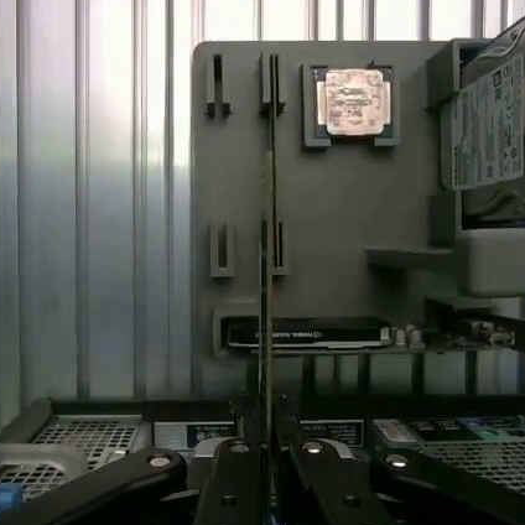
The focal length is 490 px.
Across, is the processor chip at (x=355, y=93) bigger than 0.064m?
No.
